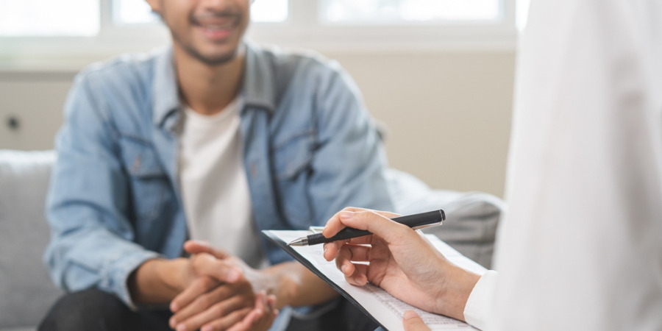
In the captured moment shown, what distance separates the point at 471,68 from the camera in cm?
236

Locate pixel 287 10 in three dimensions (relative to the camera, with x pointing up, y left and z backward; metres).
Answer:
(0.62, 0.17, -2.51)

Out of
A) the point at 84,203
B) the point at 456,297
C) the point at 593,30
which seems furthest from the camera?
the point at 84,203

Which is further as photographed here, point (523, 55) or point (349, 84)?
point (349, 84)

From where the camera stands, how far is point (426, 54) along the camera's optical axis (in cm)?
237

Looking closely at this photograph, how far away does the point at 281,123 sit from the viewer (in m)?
1.46

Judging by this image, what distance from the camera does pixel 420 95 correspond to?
7.80 feet

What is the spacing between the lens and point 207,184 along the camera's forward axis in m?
1.42

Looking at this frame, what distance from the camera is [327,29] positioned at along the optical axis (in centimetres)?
245

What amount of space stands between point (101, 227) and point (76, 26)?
5.22 feet

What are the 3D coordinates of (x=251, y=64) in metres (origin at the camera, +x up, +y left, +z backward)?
(0.24, 0.19, -1.49)

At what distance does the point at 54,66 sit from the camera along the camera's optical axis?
243cm

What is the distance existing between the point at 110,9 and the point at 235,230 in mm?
1550

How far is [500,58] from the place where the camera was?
7.79 ft

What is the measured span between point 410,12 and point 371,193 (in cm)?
138

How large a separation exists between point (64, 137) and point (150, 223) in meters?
0.28

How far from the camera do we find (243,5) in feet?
4.63

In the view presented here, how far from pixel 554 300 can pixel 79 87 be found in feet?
4.44

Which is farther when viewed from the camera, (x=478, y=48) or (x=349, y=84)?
(x=478, y=48)

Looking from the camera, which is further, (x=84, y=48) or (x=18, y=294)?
(x=84, y=48)

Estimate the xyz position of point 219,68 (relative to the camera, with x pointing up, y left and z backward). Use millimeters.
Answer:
(225, 258, -1456)

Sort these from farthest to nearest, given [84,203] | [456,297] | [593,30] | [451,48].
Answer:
1. [451,48]
2. [84,203]
3. [456,297]
4. [593,30]

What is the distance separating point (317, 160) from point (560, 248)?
42.6 inches
